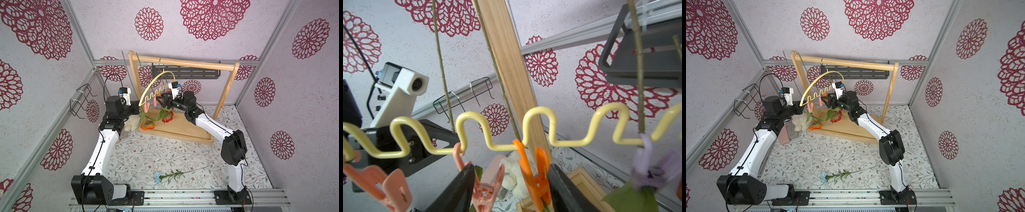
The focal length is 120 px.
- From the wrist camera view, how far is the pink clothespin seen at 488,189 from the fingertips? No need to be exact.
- 30 millimeters.
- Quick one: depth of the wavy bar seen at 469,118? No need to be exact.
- 79 millimeters.
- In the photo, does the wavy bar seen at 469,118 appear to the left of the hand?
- Yes.
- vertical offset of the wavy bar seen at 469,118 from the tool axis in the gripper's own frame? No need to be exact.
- Up: 45 millimeters.
